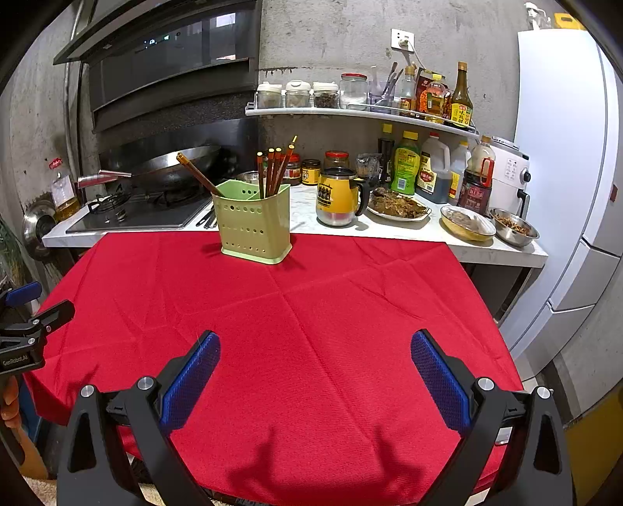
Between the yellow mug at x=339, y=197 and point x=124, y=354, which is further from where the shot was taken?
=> the yellow mug at x=339, y=197
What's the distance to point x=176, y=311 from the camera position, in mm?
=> approximately 342 mm
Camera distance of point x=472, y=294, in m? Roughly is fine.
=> approximately 0.39 m
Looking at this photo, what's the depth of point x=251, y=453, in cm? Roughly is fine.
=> approximately 19 cm
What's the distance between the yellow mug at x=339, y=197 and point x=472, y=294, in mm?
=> approximately 355 mm
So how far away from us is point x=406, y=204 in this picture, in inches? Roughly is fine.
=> approximately 26 in
